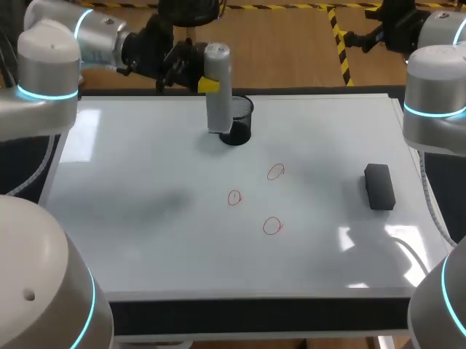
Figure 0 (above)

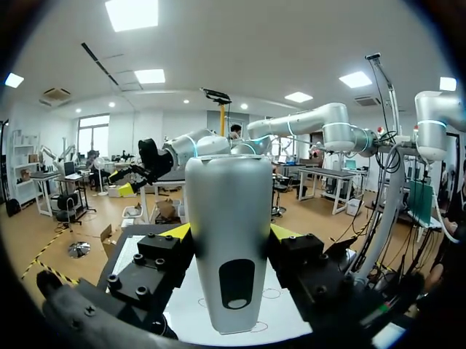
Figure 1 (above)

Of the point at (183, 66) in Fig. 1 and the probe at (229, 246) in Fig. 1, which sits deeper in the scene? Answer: point at (183, 66) in Fig. 1
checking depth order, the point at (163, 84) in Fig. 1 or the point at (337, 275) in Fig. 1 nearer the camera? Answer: point at (337, 275) in Fig. 1
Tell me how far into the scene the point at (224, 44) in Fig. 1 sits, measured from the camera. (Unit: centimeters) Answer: 167
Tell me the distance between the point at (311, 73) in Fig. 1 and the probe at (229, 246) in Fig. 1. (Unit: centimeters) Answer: 324
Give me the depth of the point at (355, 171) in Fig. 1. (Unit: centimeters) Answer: 298
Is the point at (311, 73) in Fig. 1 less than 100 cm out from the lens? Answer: no
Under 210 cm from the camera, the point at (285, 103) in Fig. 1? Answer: no
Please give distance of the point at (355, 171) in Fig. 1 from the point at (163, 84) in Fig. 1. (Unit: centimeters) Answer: 511
